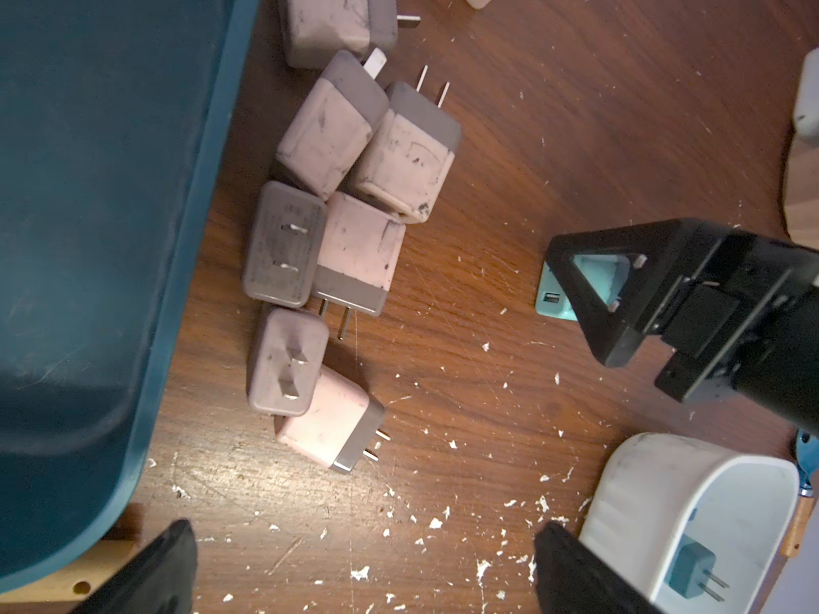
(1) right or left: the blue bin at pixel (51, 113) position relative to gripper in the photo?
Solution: left
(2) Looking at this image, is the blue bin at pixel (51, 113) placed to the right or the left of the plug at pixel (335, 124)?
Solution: left
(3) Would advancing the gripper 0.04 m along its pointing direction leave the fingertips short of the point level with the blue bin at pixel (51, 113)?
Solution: yes
